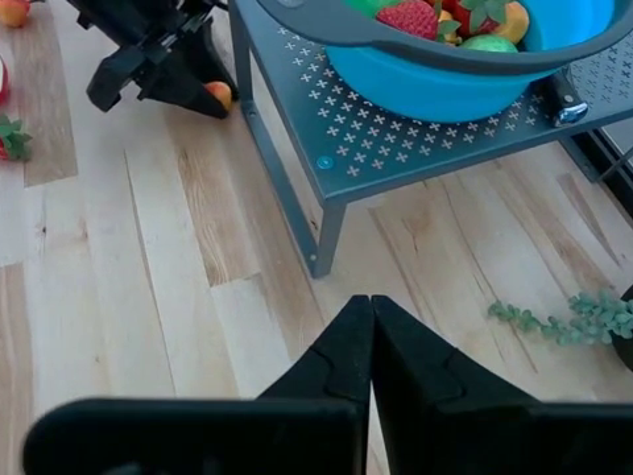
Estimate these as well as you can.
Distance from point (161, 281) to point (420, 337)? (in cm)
around 31.6 cm

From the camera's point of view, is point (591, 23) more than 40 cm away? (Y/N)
N

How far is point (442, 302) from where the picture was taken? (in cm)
around 36.2 cm

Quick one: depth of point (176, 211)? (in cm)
around 38.9 cm

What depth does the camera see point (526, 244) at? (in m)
around 0.392 m

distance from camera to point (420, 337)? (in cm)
around 7.9 cm

